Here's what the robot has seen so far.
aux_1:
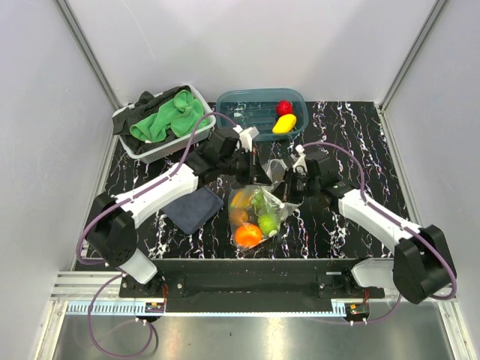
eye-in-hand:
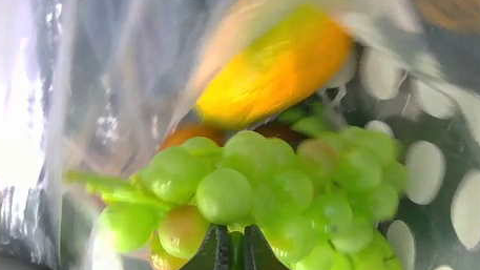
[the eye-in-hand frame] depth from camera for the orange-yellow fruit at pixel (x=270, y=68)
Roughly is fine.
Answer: 23 cm
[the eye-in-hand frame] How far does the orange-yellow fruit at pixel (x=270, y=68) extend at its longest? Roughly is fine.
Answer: 10 cm
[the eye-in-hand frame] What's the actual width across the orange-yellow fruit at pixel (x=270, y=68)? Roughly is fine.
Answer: 4 cm
